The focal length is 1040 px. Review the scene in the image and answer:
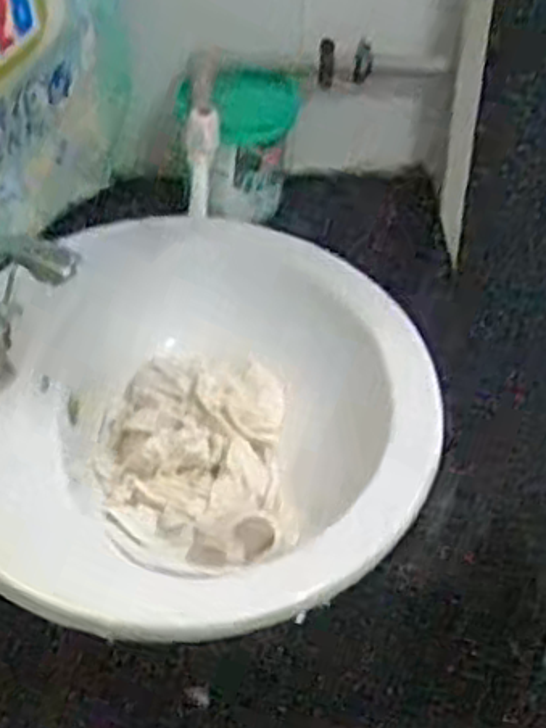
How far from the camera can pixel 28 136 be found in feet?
3.469

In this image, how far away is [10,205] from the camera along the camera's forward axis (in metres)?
1.057

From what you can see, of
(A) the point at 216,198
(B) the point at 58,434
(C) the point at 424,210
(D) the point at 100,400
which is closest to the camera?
(B) the point at 58,434

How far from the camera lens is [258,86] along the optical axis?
110.0 centimetres

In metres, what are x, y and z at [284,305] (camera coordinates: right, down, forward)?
(0.010, -0.057, 1.074)

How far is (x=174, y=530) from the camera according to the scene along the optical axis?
0.940 m

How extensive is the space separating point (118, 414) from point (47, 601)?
334 millimetres

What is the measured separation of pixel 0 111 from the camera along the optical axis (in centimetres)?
100.6

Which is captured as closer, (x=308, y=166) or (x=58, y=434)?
(x=58, y=434)

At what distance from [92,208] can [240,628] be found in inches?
23.30

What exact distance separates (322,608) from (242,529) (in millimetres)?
154

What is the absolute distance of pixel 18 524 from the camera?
782 millimetres

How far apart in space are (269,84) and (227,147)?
0.073m

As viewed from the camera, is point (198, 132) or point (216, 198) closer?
point (198, 132)

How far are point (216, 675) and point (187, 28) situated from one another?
100.9 cm

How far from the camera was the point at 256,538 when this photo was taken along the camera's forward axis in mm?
875

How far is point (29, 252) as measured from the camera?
853mm

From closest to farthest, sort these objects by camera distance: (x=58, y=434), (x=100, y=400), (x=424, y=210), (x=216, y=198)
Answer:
1. (x=58, y=434)
2. (x=100, y=400)
3. (x=216, y=198)
4. (x=424, y=210)

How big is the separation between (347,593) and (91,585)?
7.44 inches

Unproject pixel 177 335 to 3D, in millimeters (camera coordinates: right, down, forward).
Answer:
(-98, -28, 1079)

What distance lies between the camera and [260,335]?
1089mm

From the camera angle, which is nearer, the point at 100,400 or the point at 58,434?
the point at 58,434

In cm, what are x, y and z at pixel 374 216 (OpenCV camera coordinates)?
(11.5, -16.7, 128.1)
